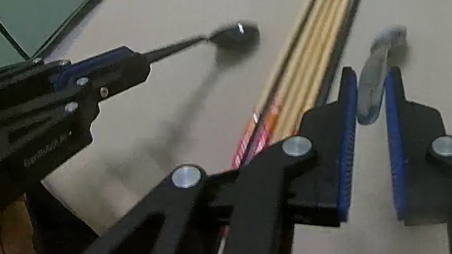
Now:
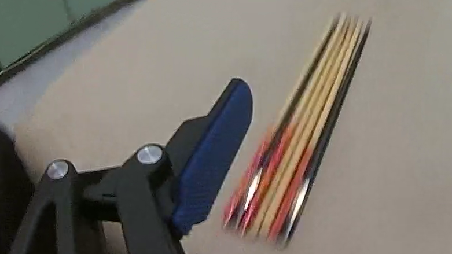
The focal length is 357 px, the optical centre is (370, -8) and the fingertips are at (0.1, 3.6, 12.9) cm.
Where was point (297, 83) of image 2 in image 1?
[288, 38]
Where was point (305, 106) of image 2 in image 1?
[297, 66]
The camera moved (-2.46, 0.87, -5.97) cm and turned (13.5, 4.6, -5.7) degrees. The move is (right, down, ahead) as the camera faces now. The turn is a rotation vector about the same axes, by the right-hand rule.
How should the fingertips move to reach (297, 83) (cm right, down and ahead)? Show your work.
Same point in image 1: (288, 38)
Lens distortion: small
Corrected for the turn = (288, 38) rotated by (-13.5, -4.6, 5.7) degrees = (242, 119)
Parallax in x = 242 − 297 = -55 px
Pixels from centre = 242 − 370 = -128 px
Depth = (focal length × move right − pixels from centre × move ahead) ÷ parallax = (357 × (-2.46) − (-128) × (-5.97)) ÷ (-55) = (-878.22 − 764.16) ÷ (-55) = -1642.38 ÷ (-55) = 29.9 cm
Right of the camera ≈ -6.3 cm
Down from the camera ≈ 7.8 cm
Offset = (right, down, depth) − fingertips = (-6.3, 7.8, 29.9) − (0.1, 3.6, 12.9) = (-6.4, 4.2, 17.0) cm
Between the fingers? no
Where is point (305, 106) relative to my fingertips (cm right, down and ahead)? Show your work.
Same point in image 1: (297, 66)
Lens distortion: small
Corrected for the turn = (297, 66) rotated by (-13.5, -4.6, 5.7) degrees = (247, 152)
Parallax in x = 247 − 305 = -58 px
Pixels from centre = 247 − 370 = -123 px
Depth = (focal length × move right − pixels from centre × move ahead) ÷ parallax = (357 × (-2.46) − (-123) × (-5.97)) ÷ (-58) = (-878.22 − 734.31) ÷ (-58) = -1612.53 ÷ (-58) = 27.8 cm
Right of the camera ≈ -5.3 cm
Down from the camera ≈ 9.3 cm
Offset = (right, down, depth) − fingertips = (-5.3, 9.3, 27.8) − (0.1, 3.6, 12.9) = (-5.4, 5.7, 14.9) cm
Between the fingers? no
